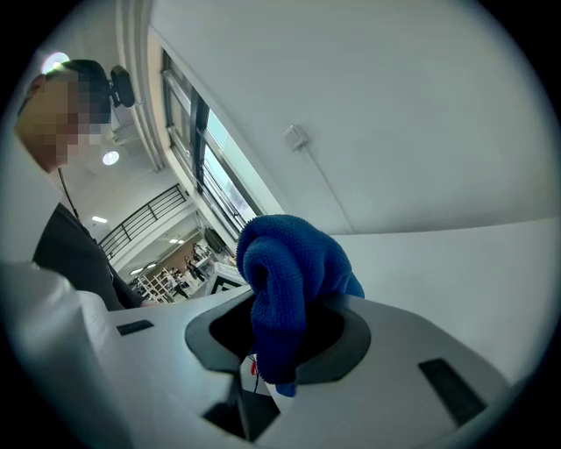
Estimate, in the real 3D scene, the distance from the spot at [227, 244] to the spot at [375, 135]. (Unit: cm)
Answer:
390.6 centimeters.
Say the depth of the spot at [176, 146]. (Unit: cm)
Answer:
296.1 centimeters.
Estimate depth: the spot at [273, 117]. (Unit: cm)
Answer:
52.4 centimeters.
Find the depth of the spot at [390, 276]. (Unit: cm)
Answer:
29.0 centimeters.
